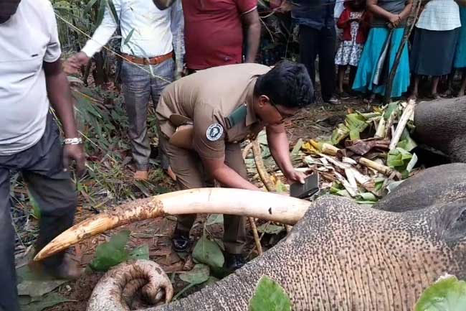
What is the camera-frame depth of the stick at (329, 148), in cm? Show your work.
Edges: (308, 141), (344, 152)
True span across the view ≈ 28.6 cm
Span in the image = sqrt((344 - 308)^2 + (152 - 141)^2) = 38 px
Focal length ≈ 600 px
Distance = focal length * true span / span in the image = 600 * 28.6 / 38 = 451.6 cm
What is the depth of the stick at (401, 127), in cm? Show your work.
Edges: (413, 99), (391, 150)
True span across the view ≈ 40.6 cm
Span in the image = sqrt((413 - 391)^2 + (150 - 99)^2) = 56 px
Distance = focal length * true span / span in the image = 600 * 40.6 / 56 = 435.0 cm
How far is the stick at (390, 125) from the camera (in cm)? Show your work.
Edges: (392, 111), (389, 136)
True span across the view ≈ 19.3 cm
Span in the image = sqrt((392 - 389)^2 + (136 - 111)^2) = 25 px
Distance = focal length * true span / span in the image = 600 * 19.3 / 25 = 463.2 cm
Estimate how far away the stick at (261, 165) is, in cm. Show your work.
Edges: (252, 140), (270, 191)
True span across the view ≈ 31.0 cm
Span in the image = sqrt((270 - 252)^2 + (191 - 140)^2) = 54 px
Distance = focal length * true span / span in the image = 600 * 31.0 / 54 = 344.4 cm
